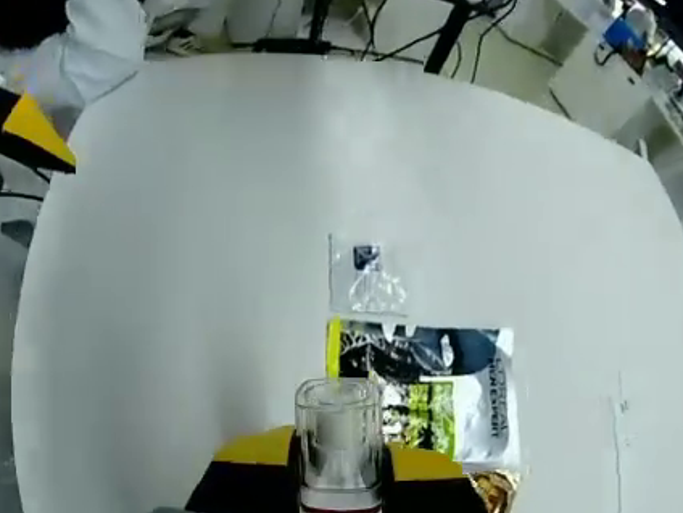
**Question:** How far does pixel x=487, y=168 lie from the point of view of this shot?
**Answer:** Roughly 36.4 centimetres.

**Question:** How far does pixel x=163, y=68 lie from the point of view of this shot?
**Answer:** Roughly 33.8 centimetres.

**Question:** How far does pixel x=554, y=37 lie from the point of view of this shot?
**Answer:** Roughly 250.2 centimetres.

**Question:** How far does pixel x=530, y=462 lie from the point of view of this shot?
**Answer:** Roughly 22.1 centimetres.

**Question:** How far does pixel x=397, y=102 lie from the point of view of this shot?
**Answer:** Roughly 37.9 centimetres.

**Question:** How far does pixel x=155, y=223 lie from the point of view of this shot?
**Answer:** Roughly 24.7 centimetres.

